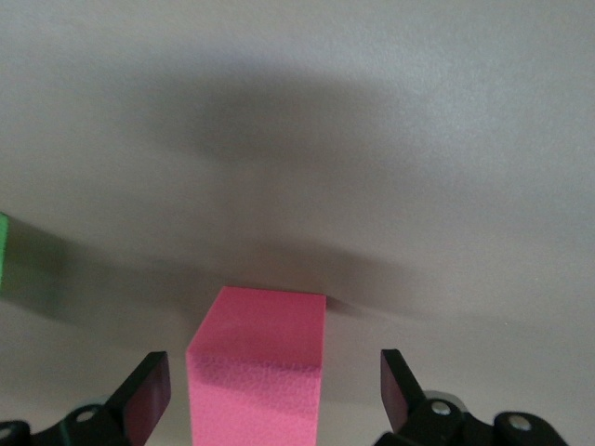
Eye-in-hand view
Input: If I'm looking through this camera, how far away is the spot at pixel [283, 82]? Measure in millimeters. Return JSON.
Output: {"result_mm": 171}
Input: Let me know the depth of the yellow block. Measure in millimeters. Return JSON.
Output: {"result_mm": null}
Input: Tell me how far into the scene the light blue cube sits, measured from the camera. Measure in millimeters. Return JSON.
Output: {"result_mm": null}
Input: How much distance separates the camera from the spot at pixel [409, 77]? Measure in millimeters. Return JSON.
Output: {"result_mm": 165}
Input: Where in the image can you see a red block? Return JSON.
Output: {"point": [255, 372]}
